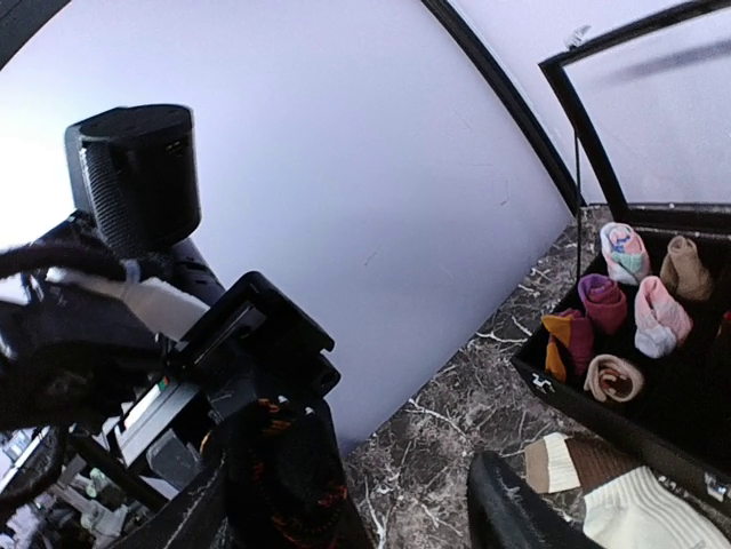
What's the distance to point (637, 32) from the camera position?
25.0 cm

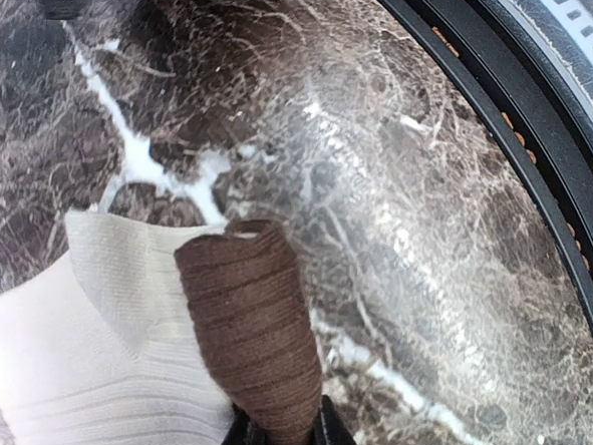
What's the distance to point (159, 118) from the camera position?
11.0 cm

